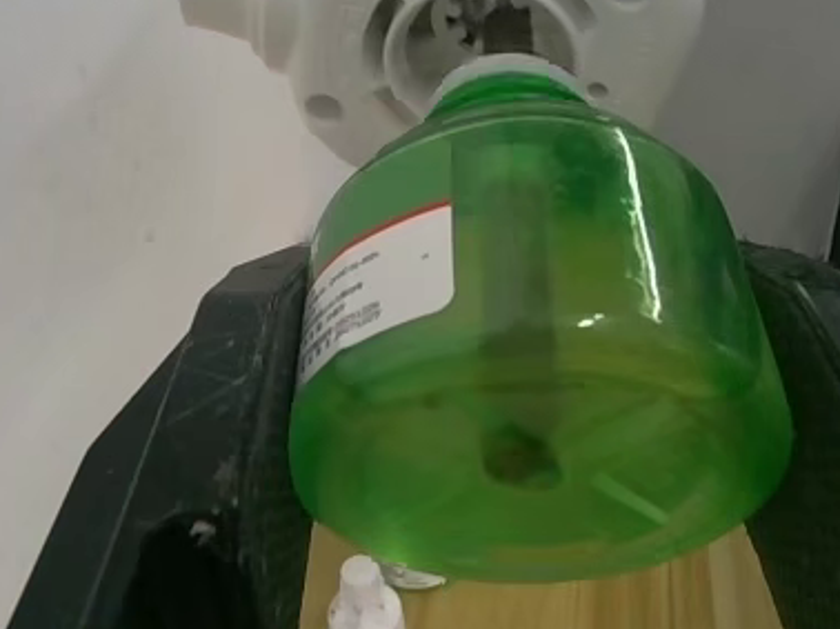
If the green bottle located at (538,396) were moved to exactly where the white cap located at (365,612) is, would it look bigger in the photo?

No

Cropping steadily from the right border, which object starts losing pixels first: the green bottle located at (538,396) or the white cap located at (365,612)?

The green bottle

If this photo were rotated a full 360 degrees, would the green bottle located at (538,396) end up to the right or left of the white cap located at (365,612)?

Right

